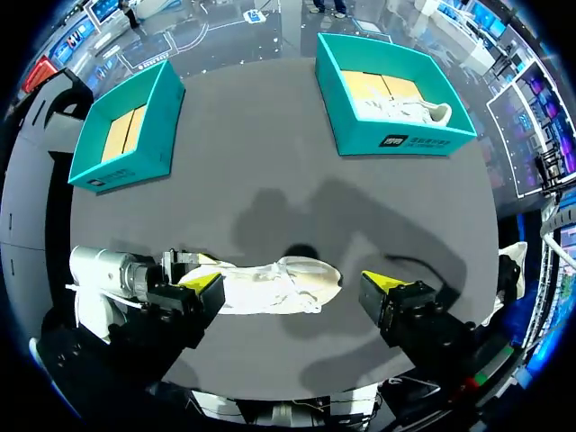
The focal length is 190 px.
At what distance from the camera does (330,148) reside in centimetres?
41.0

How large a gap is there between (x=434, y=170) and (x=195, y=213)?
1.996 ft

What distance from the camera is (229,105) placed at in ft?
1.412

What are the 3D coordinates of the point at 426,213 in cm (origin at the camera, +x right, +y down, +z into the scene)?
(33.0, 1.5, 38.7)

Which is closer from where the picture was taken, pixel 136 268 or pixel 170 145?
pixel 136 268

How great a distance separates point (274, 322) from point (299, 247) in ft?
0.557

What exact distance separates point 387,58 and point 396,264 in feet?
1.857

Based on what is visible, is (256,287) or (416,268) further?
(416,268)

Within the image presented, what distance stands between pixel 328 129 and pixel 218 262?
0.381 metres

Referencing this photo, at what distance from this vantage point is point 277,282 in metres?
0.279

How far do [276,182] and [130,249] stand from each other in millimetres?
430

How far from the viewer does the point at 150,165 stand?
331 mm

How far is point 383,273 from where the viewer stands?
14.37 inches

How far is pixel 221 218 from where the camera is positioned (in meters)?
0.383

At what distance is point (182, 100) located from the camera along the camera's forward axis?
0.437 metres

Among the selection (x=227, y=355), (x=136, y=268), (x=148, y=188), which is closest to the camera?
(x=136, y=268)

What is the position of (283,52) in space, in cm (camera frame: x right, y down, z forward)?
(-2.6, -50.4, 47.1)

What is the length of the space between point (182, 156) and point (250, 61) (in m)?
0.365

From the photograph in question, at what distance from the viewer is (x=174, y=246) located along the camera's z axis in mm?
370

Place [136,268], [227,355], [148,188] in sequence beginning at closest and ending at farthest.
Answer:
1. [136,268]
2. [227,355]
3. [148,188]

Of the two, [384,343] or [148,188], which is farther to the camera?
[148,188]

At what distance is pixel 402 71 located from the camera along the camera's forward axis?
16.59 inches

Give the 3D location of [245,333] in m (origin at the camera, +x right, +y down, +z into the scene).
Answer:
(-0.101, 0.272, 0.339)
